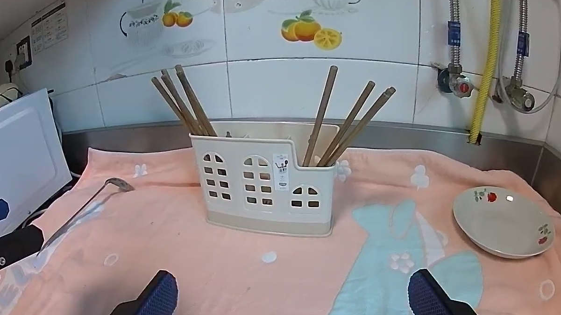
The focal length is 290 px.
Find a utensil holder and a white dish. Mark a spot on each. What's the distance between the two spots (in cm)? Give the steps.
Utensil holder: pixel (251, 192), depth: about 37.8 cm
White dish: pixel (500, 221), depth: about 38.3 cm
Offset in the image plane: about 40.3 cm
Depth offset = 38.3 - 37.8 = 0.5 cm
Distance = sqrt(offset in the image plane^2 + depth offset^2) = sqrt(40.3^2 + 0.5^2) = 40.3 cm
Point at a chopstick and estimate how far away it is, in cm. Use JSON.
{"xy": [342, 132], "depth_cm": 31.3}
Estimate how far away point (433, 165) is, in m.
0.460
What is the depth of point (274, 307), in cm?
29.6
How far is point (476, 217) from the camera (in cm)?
39.9
